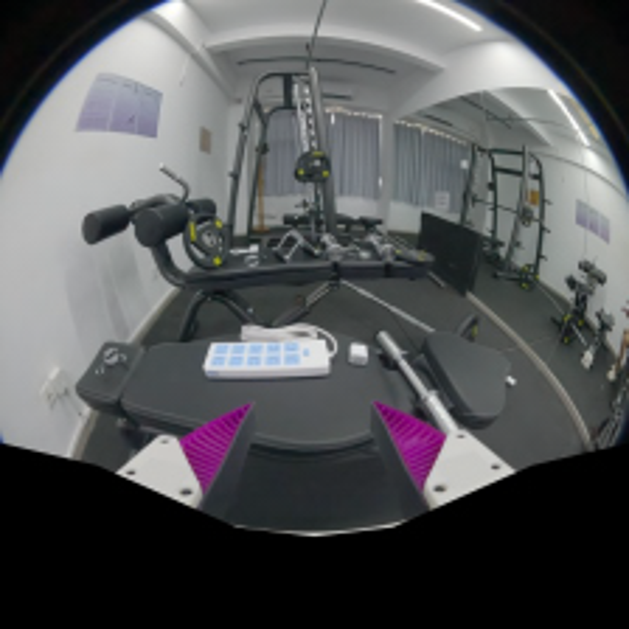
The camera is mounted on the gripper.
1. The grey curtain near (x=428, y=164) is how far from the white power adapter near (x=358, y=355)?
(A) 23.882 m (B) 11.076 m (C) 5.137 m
C
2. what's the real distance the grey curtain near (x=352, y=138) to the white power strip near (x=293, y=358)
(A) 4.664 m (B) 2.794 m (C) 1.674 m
A
